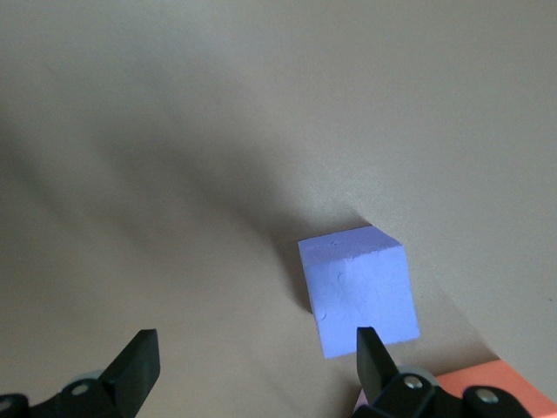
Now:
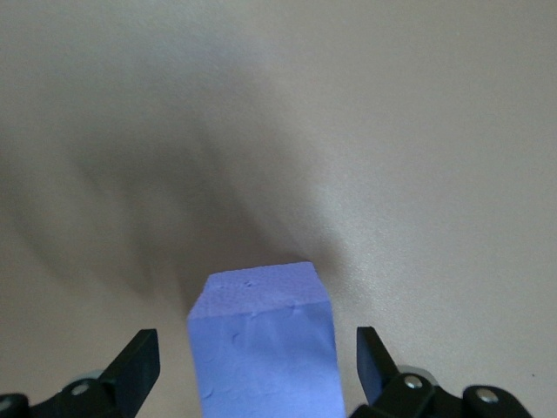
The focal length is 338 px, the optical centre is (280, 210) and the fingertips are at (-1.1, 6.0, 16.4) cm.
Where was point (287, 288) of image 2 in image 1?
[367, 242]
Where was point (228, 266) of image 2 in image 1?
[311, 233]
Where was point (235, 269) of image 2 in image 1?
[316, 236]
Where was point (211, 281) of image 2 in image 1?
[303, 245]
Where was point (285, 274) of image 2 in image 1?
[359, 235]
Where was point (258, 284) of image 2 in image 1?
[342, 242]
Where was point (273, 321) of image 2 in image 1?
[365, 262]
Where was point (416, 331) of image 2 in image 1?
[455, 272]
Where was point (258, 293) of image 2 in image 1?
[346, 247]
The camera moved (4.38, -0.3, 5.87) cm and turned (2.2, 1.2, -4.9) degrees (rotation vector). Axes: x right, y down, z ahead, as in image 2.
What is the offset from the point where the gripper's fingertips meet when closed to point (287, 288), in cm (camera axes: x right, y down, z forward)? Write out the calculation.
Same point in image 1: (367, 242)
Lens distortion: small
With the camera's turn undone = (367, 242) rotated by (-2.2, -1.2, 4.9) degrees = (356, 262)
Parallax in x = 356 - 287 = 69 px
Pixels from centre = 356 - 280 = 76 px
Depth = (focal length * move right - pixels from centre * move ahead) / parallax = (338 * 4.38 - 76 * 5.87) / 69 = (1480.44 - 446.12) / 69 = 1034.32 / 69 = 15.0 cm
Right of the camera = (x - centre x) * depth / focal length = (287 - 280) * 15.0 / 338 = 0.3 cm
Down from the camera = (y - centre y) * depth / focal length = (288 - 210) * 15.0 / 338 = 3.5 cm
From the fingertips = (right, down, depth) - fingertips = (0.3, 3.5, 15.0) - (-1.1, 6.0, 16.4) = (1.4, -2.5, -1.4) cm
Between the fingers? no
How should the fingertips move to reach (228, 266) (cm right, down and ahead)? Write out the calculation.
Same point in image 1: (311, 233)
Lens distortion: small
With the camera's turn undone = (311, 233) rotated by (-2.2, -1.2, 4.9) degrees = (301, 248)
Parallax in x = 301 - 228 = 73 px
Pixels from centre = 301 - 280 = 21 px
Depth = (focal length * move right - pixels from centre * move ahead) / parallax = (338 * 4.38 - 21 * 5.87) / 73 = (1480.44 - 123.27) / 73 = 1357.17 / 73 = 18.6 cm
Right of the camera = (x - centre x) * depth / focal length = (228 - 280) * 18.6 / 338 = -2.9 cm
Down from the camera = (y - centre y) * depth / focal length = (266 - 210) * 18.6 / 338 = 3.1 cm
From the fingertips = (right, down, depth) - fingertips = (-2.9, 3.1, 18.6) - (-1.1, 6.0, 16.4) = (-1.8, -2.9, 2.2) cm
Between the fingers? no
